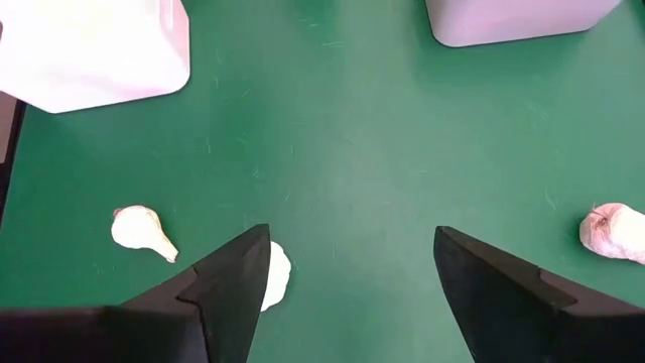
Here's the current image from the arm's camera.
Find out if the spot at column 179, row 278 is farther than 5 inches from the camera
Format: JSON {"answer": false}
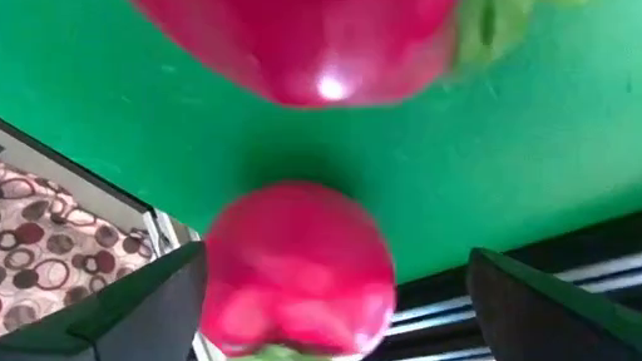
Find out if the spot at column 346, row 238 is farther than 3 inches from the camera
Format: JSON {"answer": true}
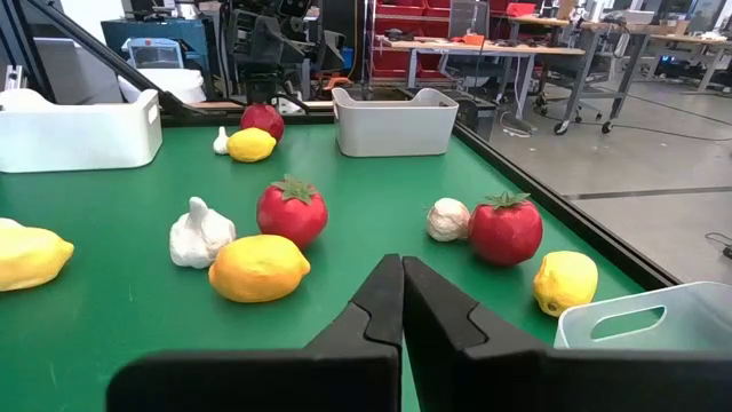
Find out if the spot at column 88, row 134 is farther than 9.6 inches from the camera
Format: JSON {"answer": true}
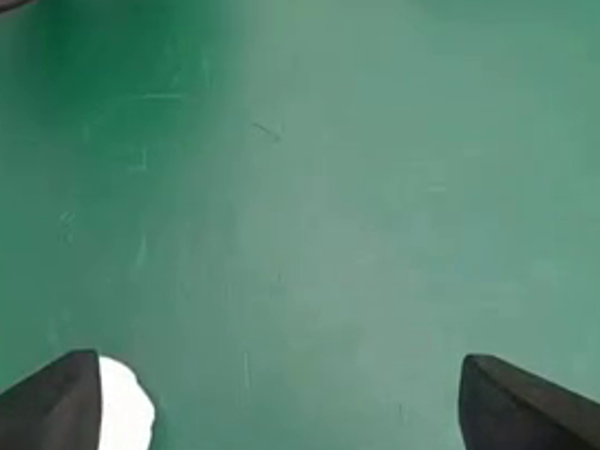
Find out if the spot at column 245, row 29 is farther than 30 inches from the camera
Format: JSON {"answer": false}
